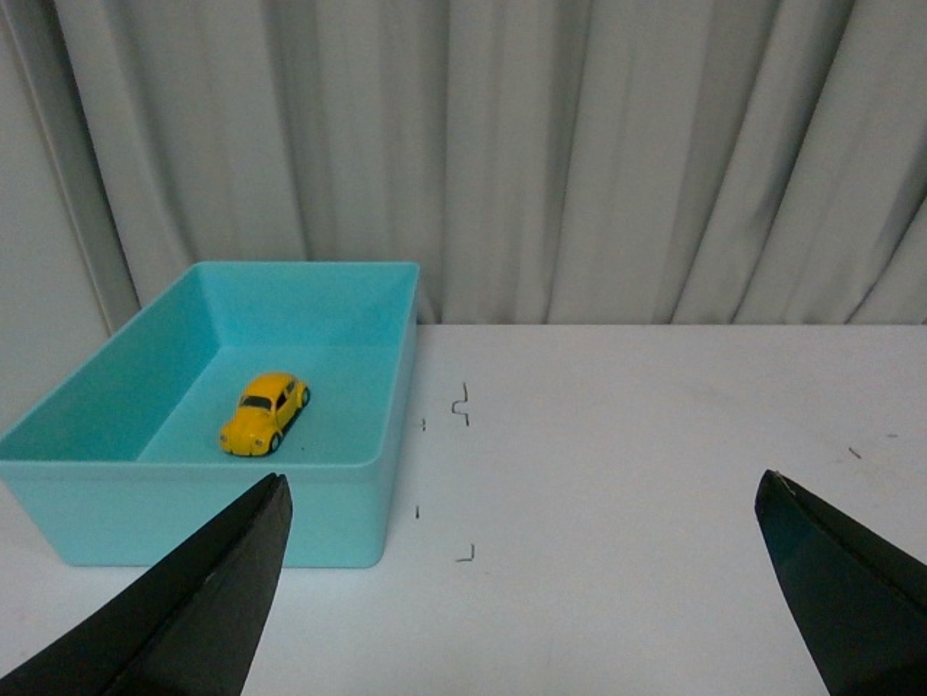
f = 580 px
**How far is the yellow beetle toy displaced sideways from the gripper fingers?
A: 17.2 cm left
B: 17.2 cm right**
A

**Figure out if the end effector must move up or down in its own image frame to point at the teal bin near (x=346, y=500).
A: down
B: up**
A

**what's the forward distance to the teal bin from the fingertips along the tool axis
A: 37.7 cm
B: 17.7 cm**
B

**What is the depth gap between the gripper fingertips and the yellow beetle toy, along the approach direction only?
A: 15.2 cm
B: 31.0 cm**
B

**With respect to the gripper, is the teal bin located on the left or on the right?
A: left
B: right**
A

